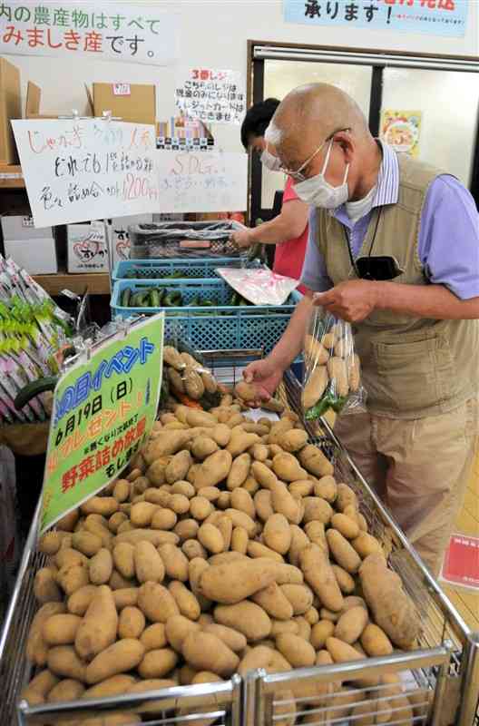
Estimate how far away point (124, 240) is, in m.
3.484
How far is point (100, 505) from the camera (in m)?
0.987
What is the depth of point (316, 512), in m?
0.979
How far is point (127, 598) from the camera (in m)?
0.784
